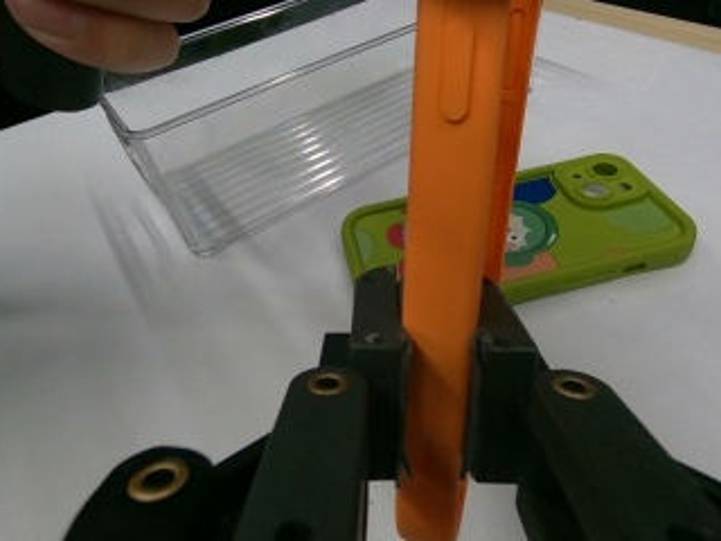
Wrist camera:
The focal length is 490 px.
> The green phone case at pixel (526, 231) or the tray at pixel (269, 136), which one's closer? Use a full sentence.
Comparing how far the tray at pixel (269, 136) and the green phone case at pixel (526, 231) are from the camera, the nearer is the green phone case.
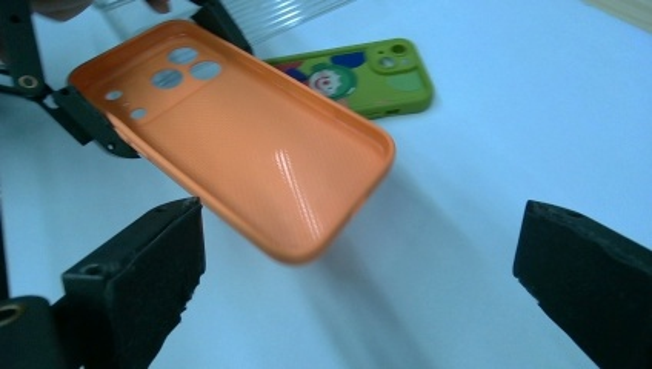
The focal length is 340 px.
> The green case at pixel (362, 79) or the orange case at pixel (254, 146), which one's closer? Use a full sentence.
Comparing how far the orange case at pixel (254, 146) and the green case at pixel (362, 79) are from the camera, the nearer is the orange case.
